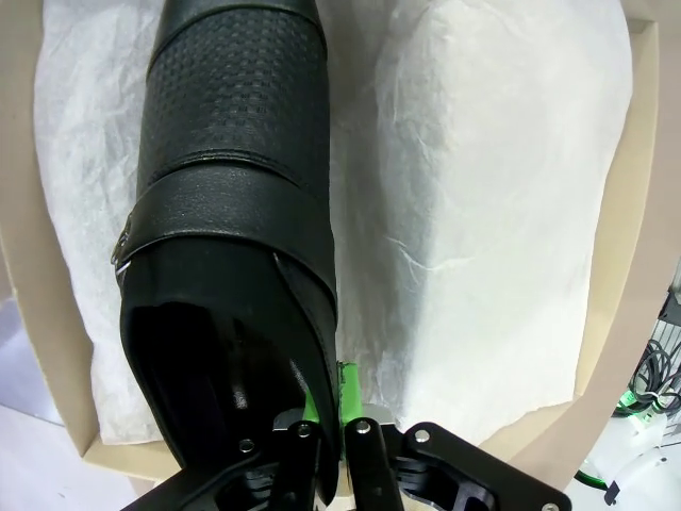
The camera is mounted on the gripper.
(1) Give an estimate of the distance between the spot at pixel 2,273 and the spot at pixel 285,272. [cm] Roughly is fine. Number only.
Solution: 18
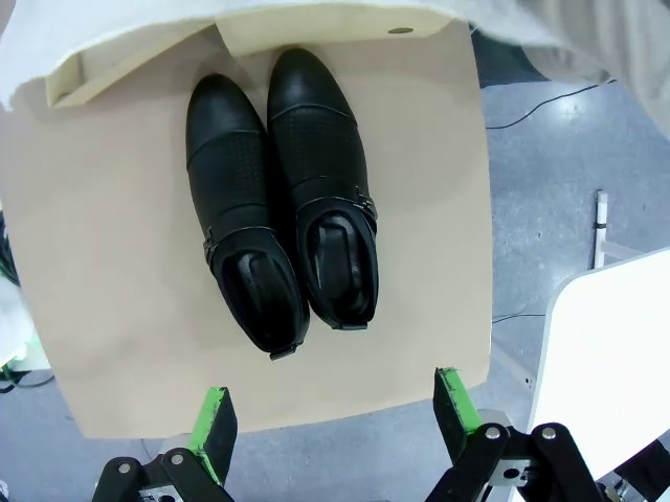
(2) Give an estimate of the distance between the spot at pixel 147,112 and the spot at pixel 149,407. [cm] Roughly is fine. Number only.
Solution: 36
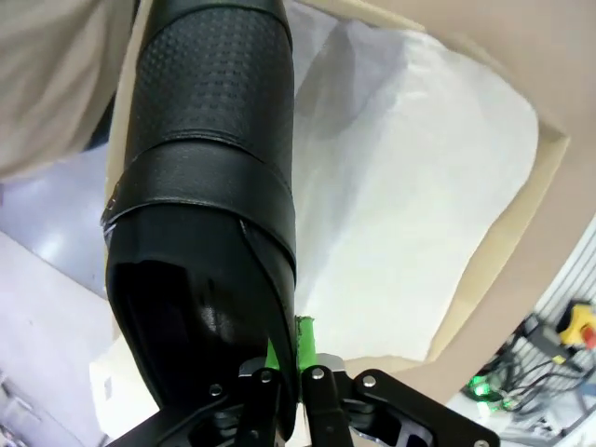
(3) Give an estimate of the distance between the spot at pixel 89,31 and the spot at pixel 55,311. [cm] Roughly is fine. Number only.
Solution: 240
